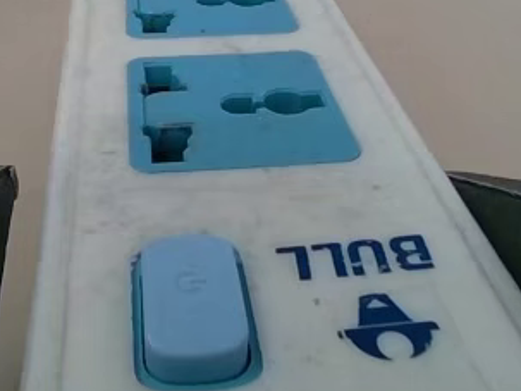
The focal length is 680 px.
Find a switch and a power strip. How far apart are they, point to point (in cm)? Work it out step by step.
Switch: at (196, 326), depth ~ 6.9 cm
Power strip: at (272, 295), depth ~ 7.6 cm
Offset in the image plane ~ 0.9 cm
Depth offset = 7.6 - 6.9 = 0.7 cm
Straight-line distance = sqrt(offset in the image plane**2 + depth offset**2) = sqrt(0.9**2 + 0.7**2) = 1.1 cm
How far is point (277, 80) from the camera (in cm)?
11.1
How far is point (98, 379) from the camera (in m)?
0.068
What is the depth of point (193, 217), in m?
0.085
